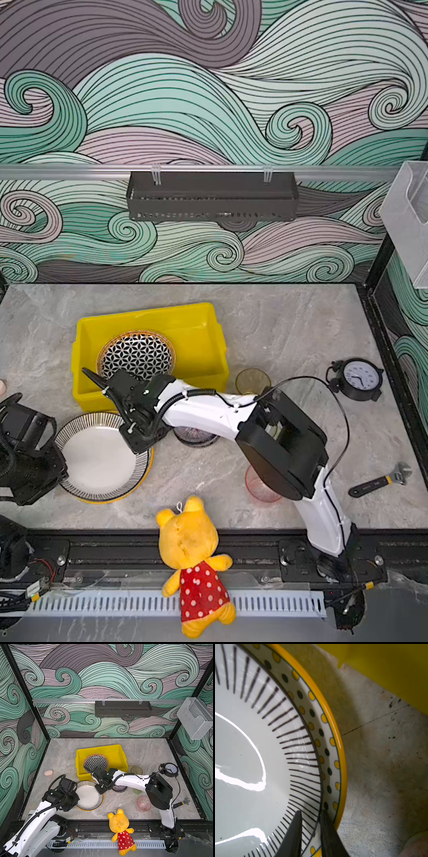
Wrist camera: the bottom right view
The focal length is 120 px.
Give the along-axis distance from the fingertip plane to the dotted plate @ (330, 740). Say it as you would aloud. one centimetre
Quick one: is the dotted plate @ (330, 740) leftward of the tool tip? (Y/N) N
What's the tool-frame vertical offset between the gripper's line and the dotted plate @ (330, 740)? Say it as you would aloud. six centimetres up
